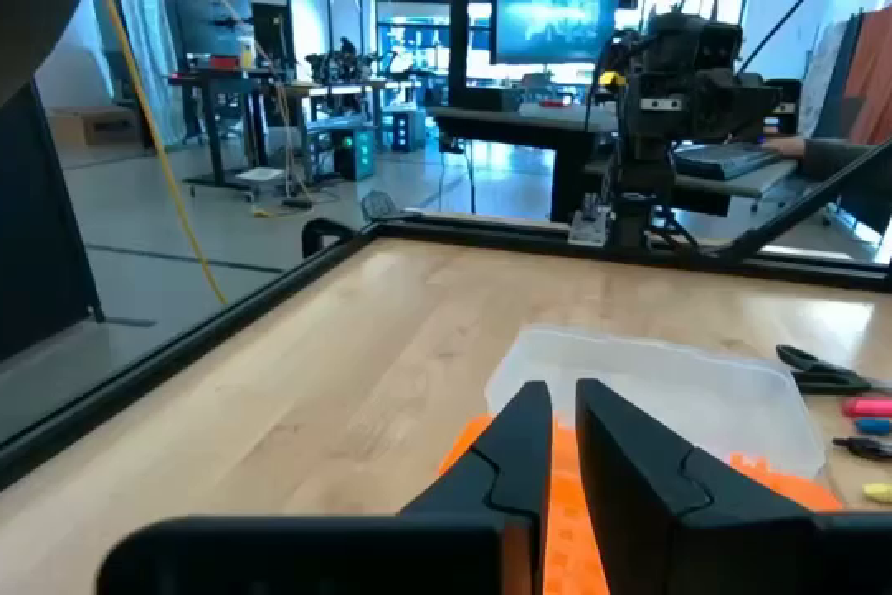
The forward distance from the fingertips along the gripper's axis to the black pen near (871, 448) is 9 inches.
The gripper-frame move from the fingertips to the pink pen near (859, 407) is 11 inches right, 7 inches down and 11 inches forward.
You point straight at the black pen near (871, 448) after moving 10 inches right and 7 inches down.
